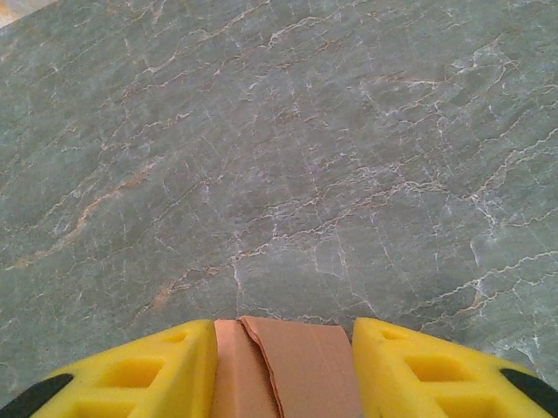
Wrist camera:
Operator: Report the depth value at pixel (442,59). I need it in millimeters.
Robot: Approximately 203 mm
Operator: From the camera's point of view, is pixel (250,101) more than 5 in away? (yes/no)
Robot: Yes
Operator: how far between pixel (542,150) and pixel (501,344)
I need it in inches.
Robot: Approximately 3.9 in
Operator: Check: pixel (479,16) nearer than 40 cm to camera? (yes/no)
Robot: Yes
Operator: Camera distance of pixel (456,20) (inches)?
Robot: Approximately 8.1 in
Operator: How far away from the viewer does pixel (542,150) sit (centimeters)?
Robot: Approximately 17.1 cm
